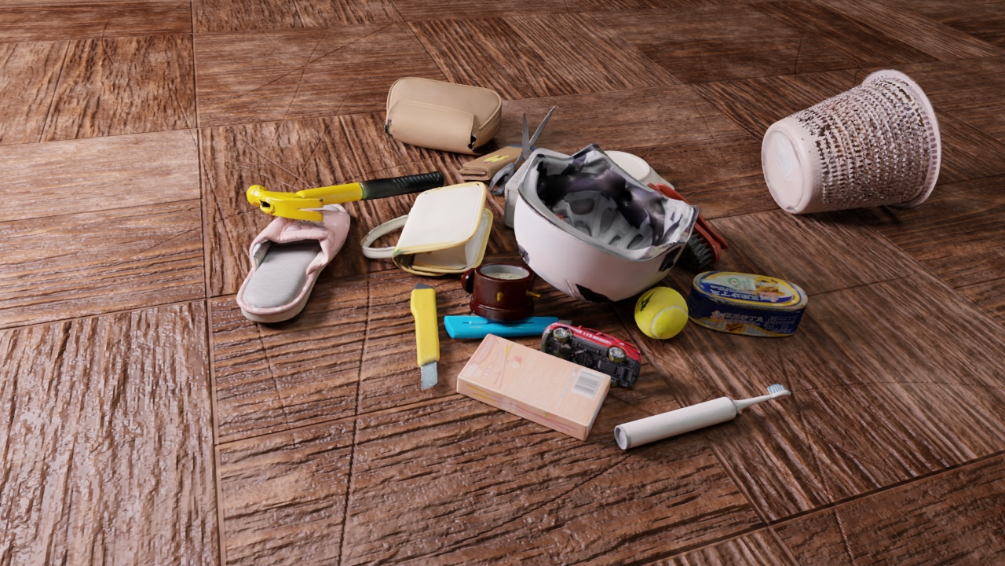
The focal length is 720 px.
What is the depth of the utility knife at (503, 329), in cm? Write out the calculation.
Edge pixels: (444, 321), (559, 321)
True span parallel to the image plane ~ 14.4 cm
Apparent span = 559 - 444 = 115 px
Distance from the camera = focal length * true span / apparent span = 720 * 14.4 / 115 = 90.2 cm
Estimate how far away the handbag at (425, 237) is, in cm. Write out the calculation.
Edge pixels: (361, 245), (492, 223)
True span parallel to the image plane ~ 19.0 cm
Apparent span = sqrt((492 - 361)**2 + (245 - 223)**2) = 133 px
Distance from the camera = focal length * true span / apparent span = 720 * 19.0 / 133 = 102.9 cm
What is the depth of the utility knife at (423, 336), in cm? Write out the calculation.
Edge pixels: (420, 283), (429, 389)
True span parallel to the image plane ~ 13.0 cm
Apparent span = sqrt((429 - 420)**2 + (389 - 283)**2) = 106 px
Distance from the camera = focal length * true span / apparent span = 720 * 13.0 / 106 = 88.3 cm
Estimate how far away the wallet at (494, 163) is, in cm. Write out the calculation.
Edge pixels: (461, 177), (520, 153)
True span parallel to the image plane ~ 10.7 cm
Apparent span = sqrt((520 - 461)**2 + (177 - 153)**2) = 64 px
Distance from the camera = focal length * true span / apparent span = 720 * 10.7 / 64 = 120.4 cm
